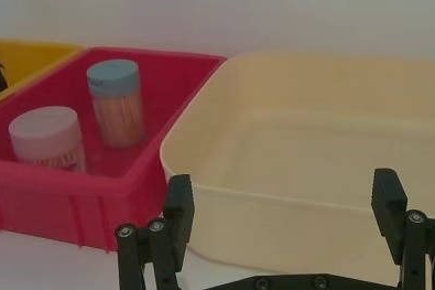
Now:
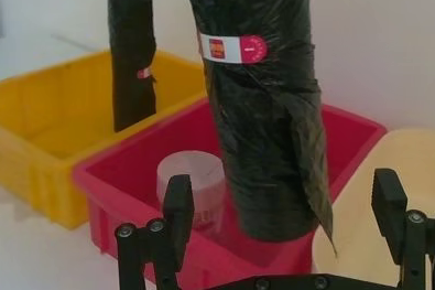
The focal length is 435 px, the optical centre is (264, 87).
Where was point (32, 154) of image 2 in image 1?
out of view
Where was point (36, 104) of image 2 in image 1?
out of view
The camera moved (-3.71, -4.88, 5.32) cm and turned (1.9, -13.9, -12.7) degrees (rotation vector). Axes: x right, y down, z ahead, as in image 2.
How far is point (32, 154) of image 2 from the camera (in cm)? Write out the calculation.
Match in image 1: out of view, so can't triangulate
Depth ~ 33.5 cm
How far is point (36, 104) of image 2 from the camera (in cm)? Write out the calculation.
Match in image 1: out of view, so can't triangulate
Depth ~ 46.0 cm
